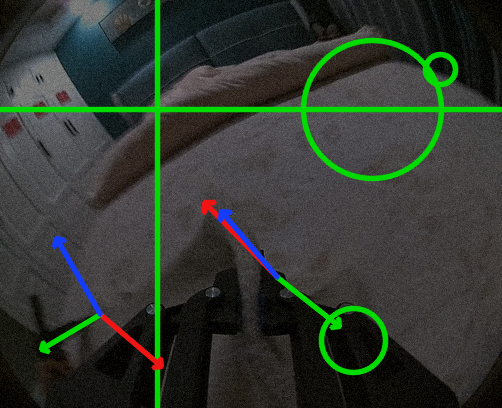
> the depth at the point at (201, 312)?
2.5 inches
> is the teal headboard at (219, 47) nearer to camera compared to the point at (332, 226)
no
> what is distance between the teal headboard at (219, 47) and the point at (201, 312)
69.6 inches
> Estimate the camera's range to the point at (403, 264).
5.8 inches
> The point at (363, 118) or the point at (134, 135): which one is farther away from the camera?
the point at (134, 135)
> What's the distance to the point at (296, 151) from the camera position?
14.2 inches
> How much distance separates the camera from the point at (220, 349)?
6.3 inches
